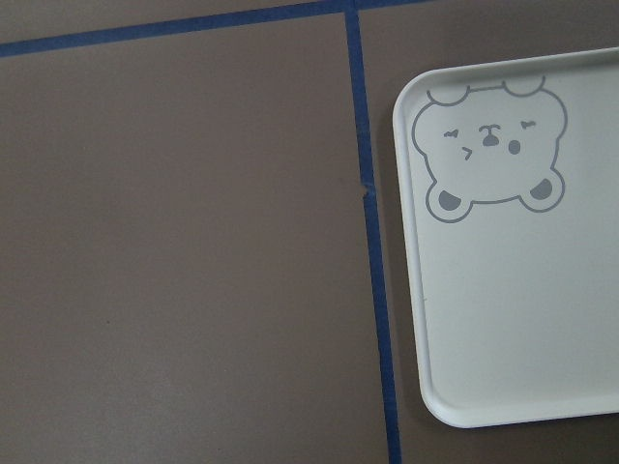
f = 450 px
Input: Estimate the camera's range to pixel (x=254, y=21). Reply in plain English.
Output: Pixel (x=254, y=21) sits about 33.2 centimetres away.
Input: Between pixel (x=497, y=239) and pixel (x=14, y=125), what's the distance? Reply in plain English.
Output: Roughly 37.8 centimetres in a straight line.
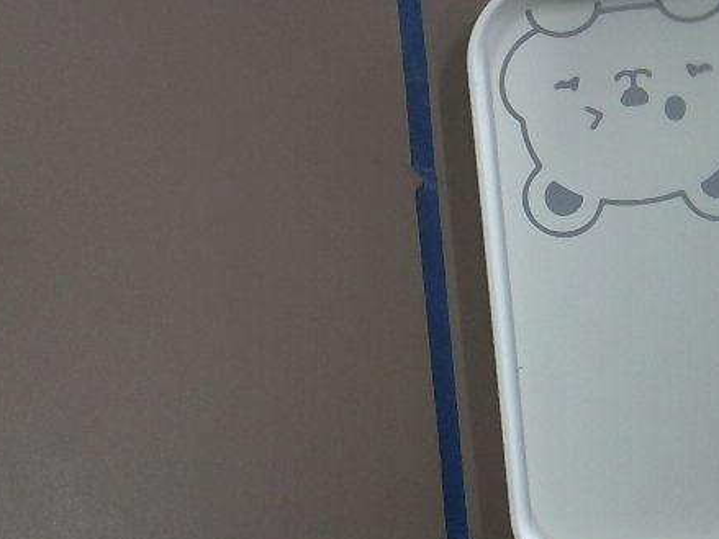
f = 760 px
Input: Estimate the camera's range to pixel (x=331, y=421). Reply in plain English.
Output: Pixel (x=331, y=421) sits about 34.6 centimetres away.
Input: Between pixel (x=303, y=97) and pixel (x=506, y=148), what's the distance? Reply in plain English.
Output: Roughly 9.1 centimetres in a straight line.
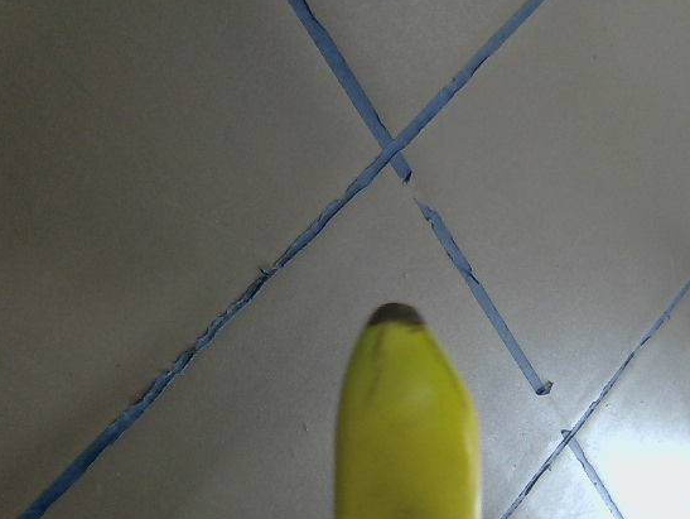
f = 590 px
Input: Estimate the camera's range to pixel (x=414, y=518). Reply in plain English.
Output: Pixel (x=414, y=518) sits about 12.2 centimetres away.
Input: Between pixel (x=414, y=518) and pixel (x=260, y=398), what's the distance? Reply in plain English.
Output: Roughly 26.5 centimetres in a straight line.
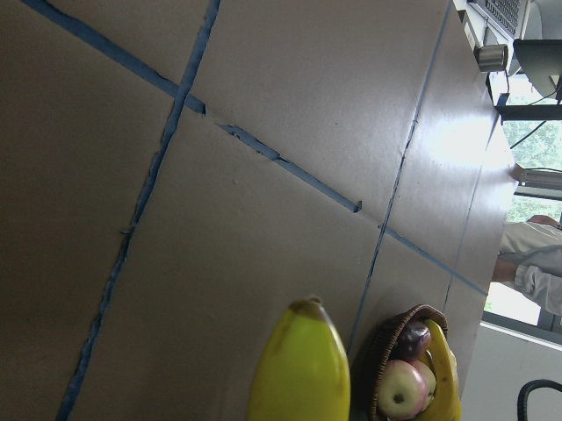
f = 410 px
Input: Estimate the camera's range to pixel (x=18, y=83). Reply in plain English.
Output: Pixel (x=18, y=83) sits about 22.9 centimetres away.
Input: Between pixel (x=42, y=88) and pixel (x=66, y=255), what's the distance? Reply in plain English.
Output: Roughly 10.4 centimetres in a straight line.
